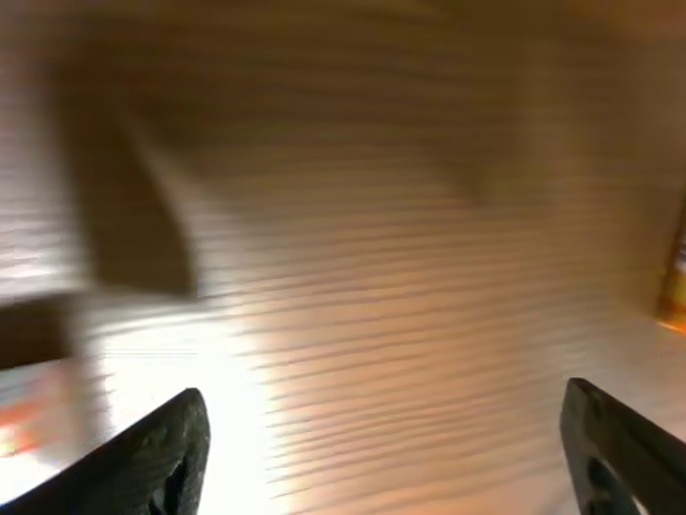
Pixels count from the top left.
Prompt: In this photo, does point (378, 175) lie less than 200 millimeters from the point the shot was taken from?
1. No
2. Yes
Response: 2. Yes

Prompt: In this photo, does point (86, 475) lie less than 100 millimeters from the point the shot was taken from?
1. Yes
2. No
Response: 1. Yes

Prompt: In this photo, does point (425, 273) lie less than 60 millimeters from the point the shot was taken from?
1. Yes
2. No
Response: 2. No

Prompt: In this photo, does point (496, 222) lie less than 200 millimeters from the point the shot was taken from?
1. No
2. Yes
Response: 2. Yes

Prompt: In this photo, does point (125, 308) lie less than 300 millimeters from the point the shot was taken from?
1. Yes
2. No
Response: 1. Yes

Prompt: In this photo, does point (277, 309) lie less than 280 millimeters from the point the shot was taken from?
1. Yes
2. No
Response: 1. Yes

